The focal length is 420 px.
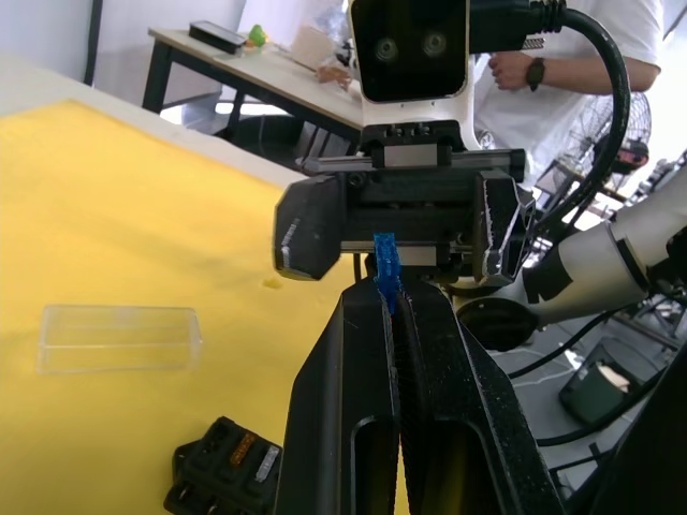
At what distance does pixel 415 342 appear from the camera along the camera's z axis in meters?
0.07

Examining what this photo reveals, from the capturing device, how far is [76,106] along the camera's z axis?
21.74 inches

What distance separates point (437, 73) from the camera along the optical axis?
149 mm

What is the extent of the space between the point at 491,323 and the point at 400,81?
0.816 feet

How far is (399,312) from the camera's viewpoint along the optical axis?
0.257 feet

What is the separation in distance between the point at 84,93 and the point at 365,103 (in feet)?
2.04

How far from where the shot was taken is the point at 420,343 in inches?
2.69

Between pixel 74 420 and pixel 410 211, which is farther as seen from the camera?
pixel 74 420

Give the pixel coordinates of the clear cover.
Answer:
[117, 340]

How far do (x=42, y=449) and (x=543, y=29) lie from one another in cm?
27.9

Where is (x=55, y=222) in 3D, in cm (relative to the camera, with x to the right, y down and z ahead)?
(-23.5, -2.3, 33.8)

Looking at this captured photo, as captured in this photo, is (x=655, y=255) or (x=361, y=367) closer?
(x=361, y=367)

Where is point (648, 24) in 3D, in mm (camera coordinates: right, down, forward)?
(707, -528, 972)

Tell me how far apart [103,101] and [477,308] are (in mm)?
605

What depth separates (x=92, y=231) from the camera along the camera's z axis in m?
0.35

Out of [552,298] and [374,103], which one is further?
[552,298]

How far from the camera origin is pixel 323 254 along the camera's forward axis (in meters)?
0.13

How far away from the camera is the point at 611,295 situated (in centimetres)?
30.5
